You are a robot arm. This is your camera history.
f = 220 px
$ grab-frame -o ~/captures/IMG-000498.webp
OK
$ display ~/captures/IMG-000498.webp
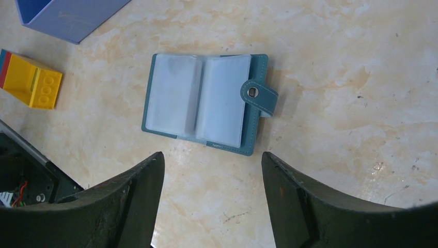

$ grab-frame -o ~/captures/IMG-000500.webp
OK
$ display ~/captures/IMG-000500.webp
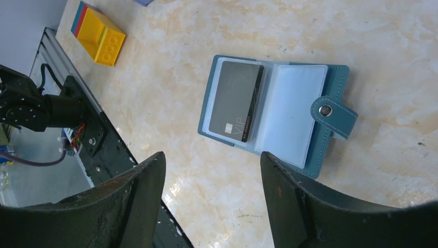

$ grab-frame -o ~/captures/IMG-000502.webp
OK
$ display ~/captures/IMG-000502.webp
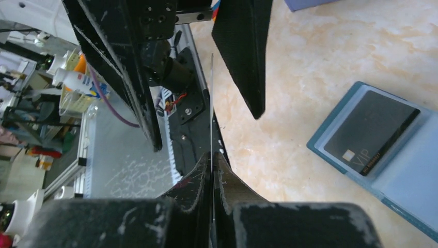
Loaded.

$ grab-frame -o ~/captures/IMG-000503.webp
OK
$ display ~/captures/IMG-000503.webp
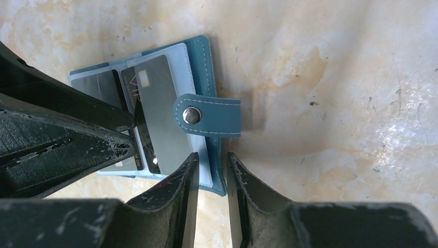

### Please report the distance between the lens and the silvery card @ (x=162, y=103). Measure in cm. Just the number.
15.5

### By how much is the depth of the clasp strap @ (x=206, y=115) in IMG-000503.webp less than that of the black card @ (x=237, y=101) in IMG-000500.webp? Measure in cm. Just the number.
12.6

